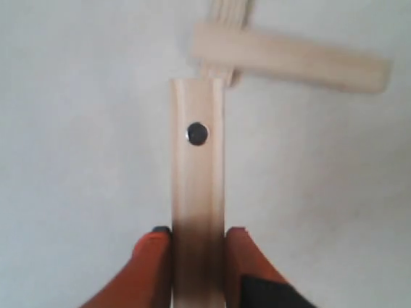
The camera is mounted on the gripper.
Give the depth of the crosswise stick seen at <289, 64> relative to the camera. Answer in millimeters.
Maybe 186 millimeters.

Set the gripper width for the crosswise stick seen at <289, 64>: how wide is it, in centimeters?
About 2.1 centimeters, judging by the image.

